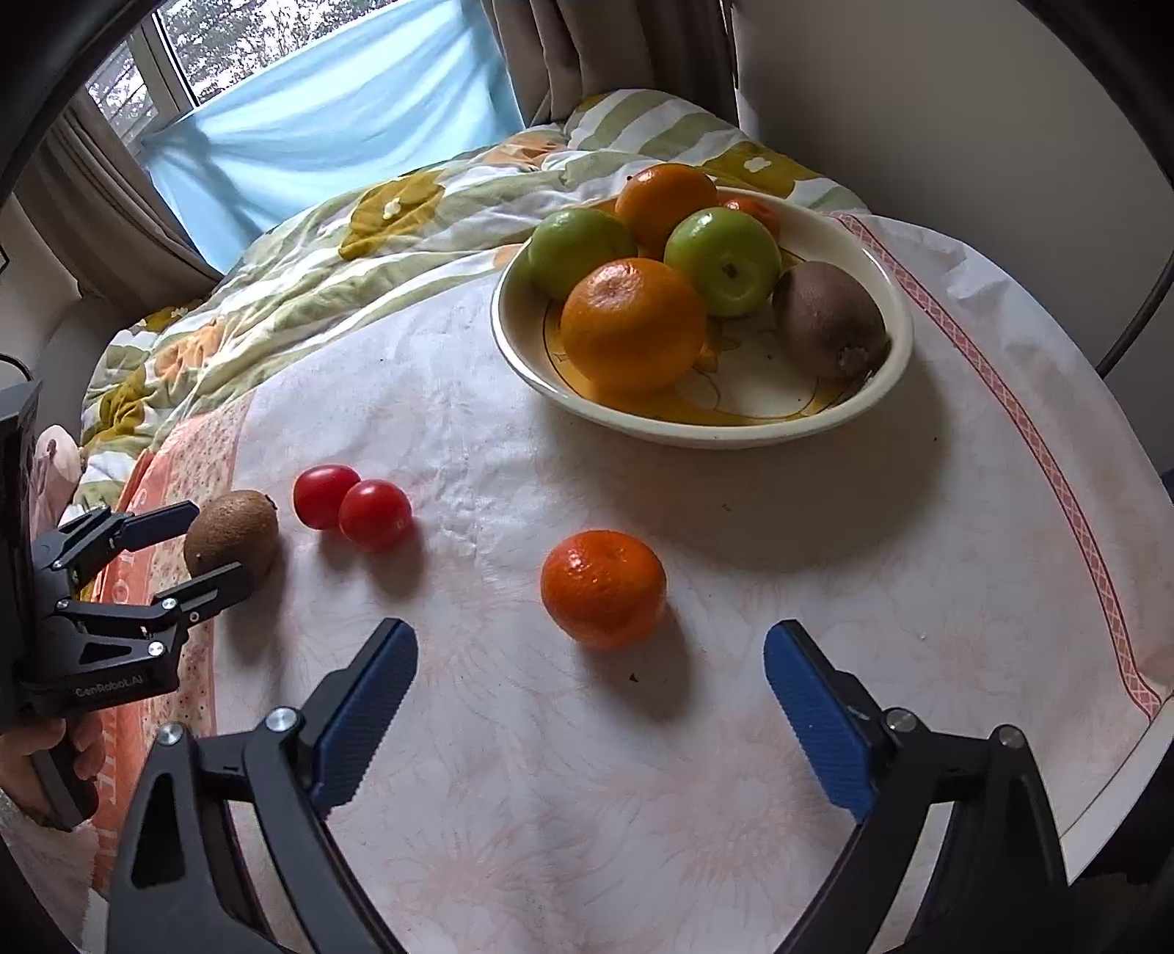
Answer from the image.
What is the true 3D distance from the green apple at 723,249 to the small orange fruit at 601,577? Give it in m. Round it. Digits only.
0.14
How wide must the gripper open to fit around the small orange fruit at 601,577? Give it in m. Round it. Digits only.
0.04
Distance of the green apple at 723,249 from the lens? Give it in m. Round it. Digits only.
0.16
